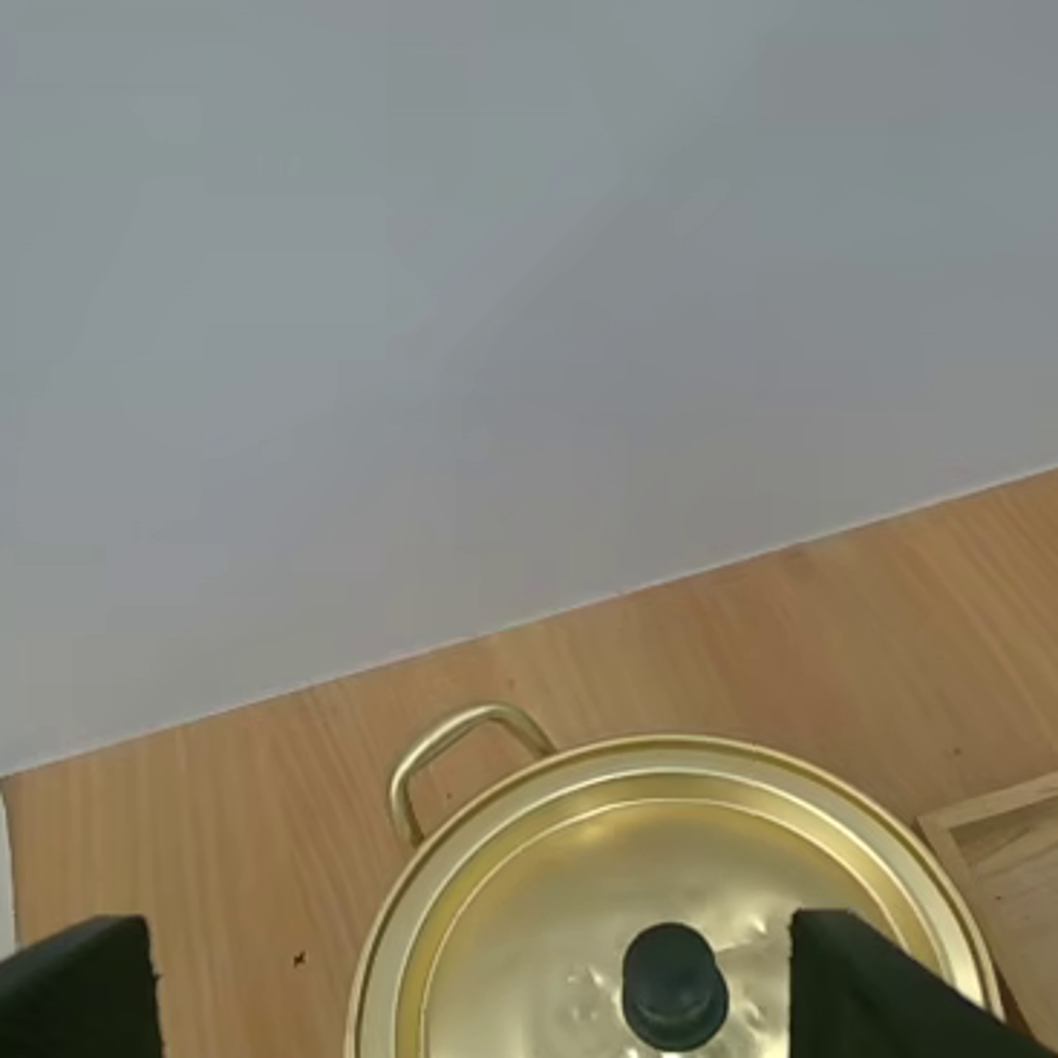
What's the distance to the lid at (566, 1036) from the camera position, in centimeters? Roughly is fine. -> 29
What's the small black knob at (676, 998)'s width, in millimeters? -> 25
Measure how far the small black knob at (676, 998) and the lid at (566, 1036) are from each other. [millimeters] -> 39
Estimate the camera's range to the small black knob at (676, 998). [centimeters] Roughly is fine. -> 27
